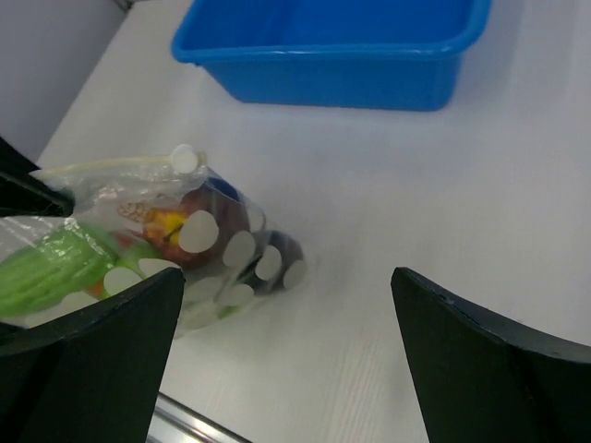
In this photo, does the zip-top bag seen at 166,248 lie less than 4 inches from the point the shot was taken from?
no

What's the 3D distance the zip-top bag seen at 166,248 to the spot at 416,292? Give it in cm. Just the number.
17.2

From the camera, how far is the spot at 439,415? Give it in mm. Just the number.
103

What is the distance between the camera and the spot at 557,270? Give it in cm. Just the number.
33.8

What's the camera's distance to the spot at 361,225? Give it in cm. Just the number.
42.5

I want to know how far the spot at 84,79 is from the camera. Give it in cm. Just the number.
83.7

